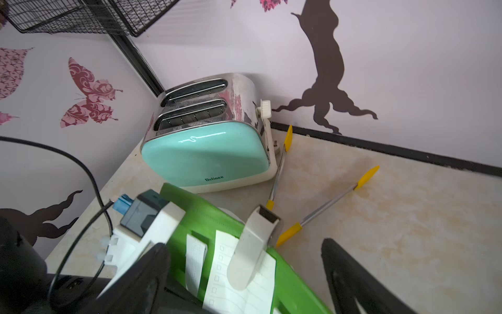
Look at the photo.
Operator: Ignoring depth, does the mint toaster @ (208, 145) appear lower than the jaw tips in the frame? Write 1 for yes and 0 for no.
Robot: 0.
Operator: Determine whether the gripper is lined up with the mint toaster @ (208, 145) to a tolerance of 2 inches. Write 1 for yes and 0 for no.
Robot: 0
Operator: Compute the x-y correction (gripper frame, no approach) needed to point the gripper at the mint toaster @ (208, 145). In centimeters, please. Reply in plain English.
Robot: To line the gripper up with the mint toaster @ (208, 145) in its own frame, it should move 7.0 centimeters to the left and 4.5 centimeters down.
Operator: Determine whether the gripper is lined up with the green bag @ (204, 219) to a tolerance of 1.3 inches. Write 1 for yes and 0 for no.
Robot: 0
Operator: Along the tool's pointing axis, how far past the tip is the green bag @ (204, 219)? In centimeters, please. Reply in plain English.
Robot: The gripper's remaining advance to be level with the green bag @ (204, 219) is 8.3 centimeters.
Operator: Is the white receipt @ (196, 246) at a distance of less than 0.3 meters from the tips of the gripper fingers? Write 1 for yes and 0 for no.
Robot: 1
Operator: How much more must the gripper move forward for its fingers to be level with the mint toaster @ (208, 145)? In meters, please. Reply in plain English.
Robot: Along where the gripper points, the separation between its tips and the mint toaster @ (208, 145) is 0.227 meters.
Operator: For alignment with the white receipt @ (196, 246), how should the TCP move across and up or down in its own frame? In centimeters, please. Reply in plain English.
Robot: The sideways and vertical offset from the gripper's axis to the white receipt @ (196, 246) is 5.7 centimeters to the left and 9.0 centimeters down.
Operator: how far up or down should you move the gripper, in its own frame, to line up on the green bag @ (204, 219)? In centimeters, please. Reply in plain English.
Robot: The TCP, moving up or down in the tool frame to center on the green bag @ (204, 219), needs to go 6.4 centimeters down.
